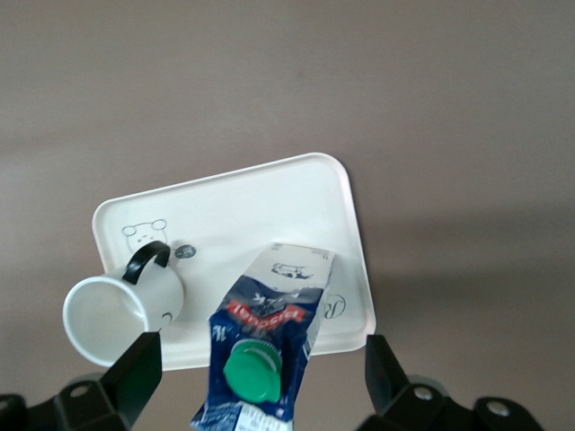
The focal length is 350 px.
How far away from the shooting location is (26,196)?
0.440 metres

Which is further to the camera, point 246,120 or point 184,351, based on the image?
point 184,351

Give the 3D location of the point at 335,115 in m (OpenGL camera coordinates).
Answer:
(0.047, 0.104, -0.356)

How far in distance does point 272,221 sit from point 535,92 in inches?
11.15

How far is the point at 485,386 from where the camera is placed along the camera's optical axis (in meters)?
0.371

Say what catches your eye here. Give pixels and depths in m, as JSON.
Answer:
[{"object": "milk", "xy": [269, 323], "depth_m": 0.223}, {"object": "green cap", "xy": [253, 373], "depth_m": 0.192}]

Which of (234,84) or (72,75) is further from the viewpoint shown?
(72,75)

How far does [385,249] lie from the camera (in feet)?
1.206

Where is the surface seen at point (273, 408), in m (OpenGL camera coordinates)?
(-0.009, -0.108, -0.196)

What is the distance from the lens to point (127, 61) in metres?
0.389

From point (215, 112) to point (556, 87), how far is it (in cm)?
33.3

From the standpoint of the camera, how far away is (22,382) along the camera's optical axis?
0.489 metres

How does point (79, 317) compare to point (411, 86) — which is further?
point (79, 317)

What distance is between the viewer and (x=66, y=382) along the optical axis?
477 mm

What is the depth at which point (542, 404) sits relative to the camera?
0.364 metres

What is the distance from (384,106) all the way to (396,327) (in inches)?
9.24

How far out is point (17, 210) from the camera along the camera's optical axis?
1.464 feet

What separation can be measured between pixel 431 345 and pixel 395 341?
3.8cm
